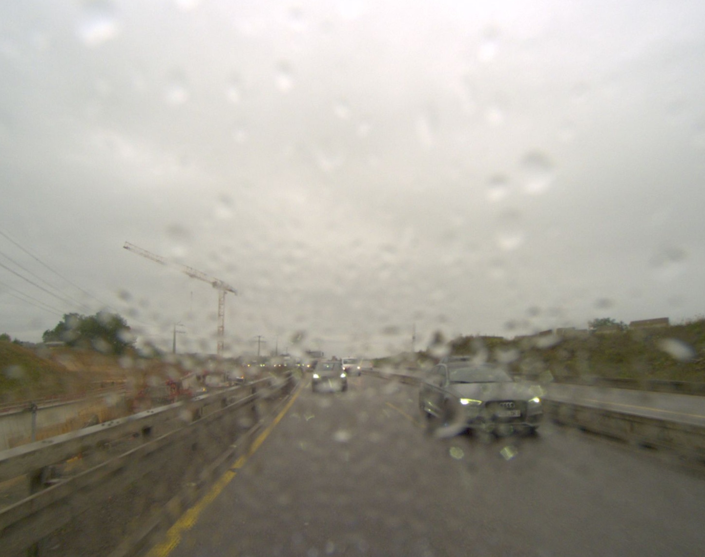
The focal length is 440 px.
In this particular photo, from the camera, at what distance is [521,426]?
8684 mm

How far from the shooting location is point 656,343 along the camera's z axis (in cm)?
3073

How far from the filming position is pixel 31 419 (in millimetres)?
53275

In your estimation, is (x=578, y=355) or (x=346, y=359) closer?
(x=578, y=355)

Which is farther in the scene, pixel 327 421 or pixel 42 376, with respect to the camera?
pixel 42 376

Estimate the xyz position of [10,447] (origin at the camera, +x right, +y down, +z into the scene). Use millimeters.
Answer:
(-41060, 19988, 48452)

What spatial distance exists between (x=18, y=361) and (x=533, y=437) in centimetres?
8222

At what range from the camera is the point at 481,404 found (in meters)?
8.85

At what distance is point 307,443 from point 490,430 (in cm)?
368

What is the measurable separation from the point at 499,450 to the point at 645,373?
24962mm

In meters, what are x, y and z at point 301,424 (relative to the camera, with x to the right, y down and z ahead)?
(-1.31, 3.74, 10.95)

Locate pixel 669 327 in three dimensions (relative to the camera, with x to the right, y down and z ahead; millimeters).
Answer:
(21843, 3567, 31875)

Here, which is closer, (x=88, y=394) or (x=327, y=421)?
(x=327, y=421)

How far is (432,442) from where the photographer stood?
8.32 meters

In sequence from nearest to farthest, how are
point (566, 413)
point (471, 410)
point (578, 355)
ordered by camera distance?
point (471, 410) < point (566, 413) < point (578, 355)

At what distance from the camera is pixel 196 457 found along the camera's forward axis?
22.0 feet

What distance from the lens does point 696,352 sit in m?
26.2

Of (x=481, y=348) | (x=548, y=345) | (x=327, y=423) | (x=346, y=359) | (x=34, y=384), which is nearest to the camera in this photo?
(x=327, y=423)

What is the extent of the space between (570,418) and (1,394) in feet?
226

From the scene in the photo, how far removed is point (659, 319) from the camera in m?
34.8

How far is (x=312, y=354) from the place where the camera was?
68255mm

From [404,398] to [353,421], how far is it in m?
6.66

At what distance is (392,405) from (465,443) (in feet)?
22.4
